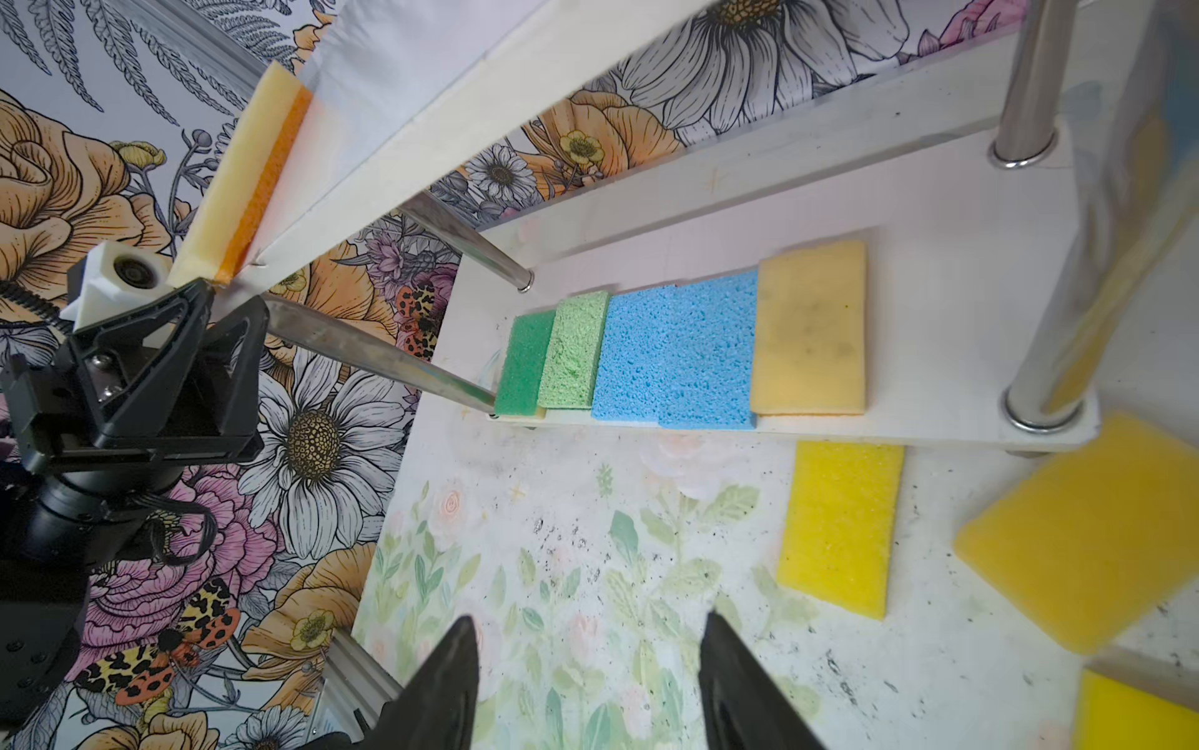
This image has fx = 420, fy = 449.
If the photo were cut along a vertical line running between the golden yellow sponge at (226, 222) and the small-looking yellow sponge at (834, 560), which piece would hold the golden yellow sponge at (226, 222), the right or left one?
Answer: Left.
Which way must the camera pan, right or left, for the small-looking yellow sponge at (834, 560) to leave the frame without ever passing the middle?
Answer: Left.
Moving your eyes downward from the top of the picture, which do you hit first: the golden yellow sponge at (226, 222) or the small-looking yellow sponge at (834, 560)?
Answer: The golden yellow sponge.
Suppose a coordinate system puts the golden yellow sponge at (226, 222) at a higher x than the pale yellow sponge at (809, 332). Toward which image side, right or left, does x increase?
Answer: Left.
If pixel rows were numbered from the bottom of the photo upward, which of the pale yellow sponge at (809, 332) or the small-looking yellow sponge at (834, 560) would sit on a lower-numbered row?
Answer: The small-looking yellow sponge.
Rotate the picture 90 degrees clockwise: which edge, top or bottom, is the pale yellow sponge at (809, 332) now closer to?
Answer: Bottom.
